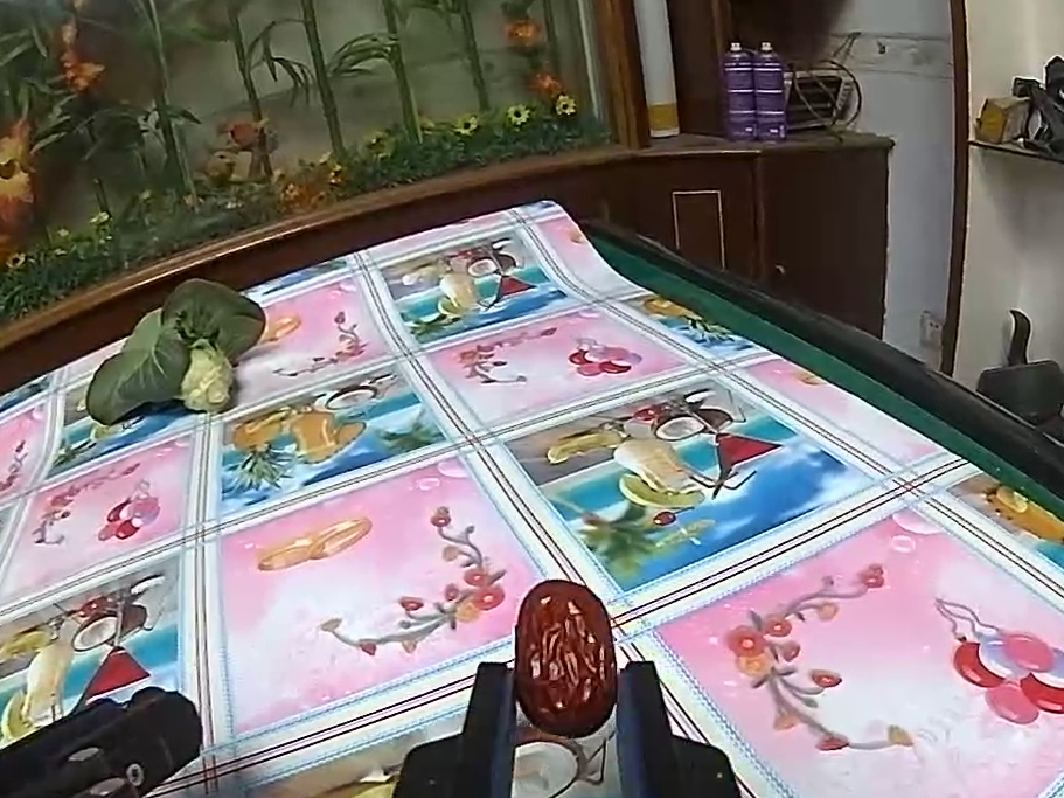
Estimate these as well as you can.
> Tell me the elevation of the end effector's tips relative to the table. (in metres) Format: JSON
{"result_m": 0.061}
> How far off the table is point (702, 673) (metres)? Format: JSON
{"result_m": 0.000}
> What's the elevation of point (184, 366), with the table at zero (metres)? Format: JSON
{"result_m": 0.036}
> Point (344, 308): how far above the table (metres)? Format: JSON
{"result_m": 0.017}
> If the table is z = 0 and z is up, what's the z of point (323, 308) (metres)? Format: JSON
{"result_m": 0.021}
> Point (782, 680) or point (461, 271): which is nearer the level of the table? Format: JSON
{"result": "point (782, 680)"}
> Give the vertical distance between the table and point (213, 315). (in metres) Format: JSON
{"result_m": 0.053}
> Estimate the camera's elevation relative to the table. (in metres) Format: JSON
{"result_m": 0.164}
